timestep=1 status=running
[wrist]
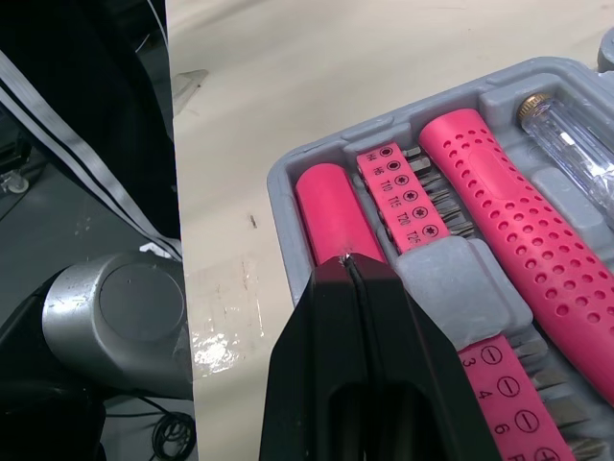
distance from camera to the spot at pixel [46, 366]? 22.5 cm.
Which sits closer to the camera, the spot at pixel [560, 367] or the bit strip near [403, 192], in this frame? The spot at pixel [560, 367].
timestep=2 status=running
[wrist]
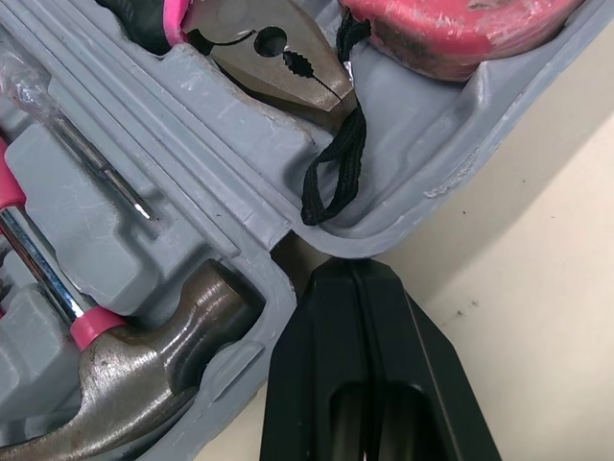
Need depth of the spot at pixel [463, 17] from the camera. 8.7 cm.
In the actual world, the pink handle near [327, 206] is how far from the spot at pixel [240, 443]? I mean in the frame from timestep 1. 7.9 cm.
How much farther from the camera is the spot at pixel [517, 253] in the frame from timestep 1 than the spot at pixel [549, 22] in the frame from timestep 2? 2.4 cm.
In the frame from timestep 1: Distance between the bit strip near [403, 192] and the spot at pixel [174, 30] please 25.6 cm.
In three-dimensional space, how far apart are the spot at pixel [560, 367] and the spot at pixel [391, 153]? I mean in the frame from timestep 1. 8.4 cm.
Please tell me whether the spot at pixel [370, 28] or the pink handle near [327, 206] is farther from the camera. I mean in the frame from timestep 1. The spot at pixel [370, 28].
